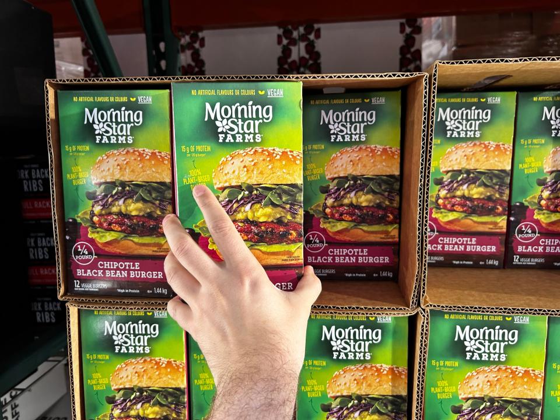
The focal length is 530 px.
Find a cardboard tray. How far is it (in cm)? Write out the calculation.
Position in the image: (331, 291)
Edge pixels: (51, 151), (424, 198)
Span in pixels = √((424 - 51)² + (198 - 151)²) = 376 px
Real span ≈ 42.0 cm
Distance from the camera = focal length · real span / span in pixels = 530 · 42.0 / 376 = 59.2 cm
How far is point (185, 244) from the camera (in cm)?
53.1
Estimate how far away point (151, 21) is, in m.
0.854
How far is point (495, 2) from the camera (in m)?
0.820
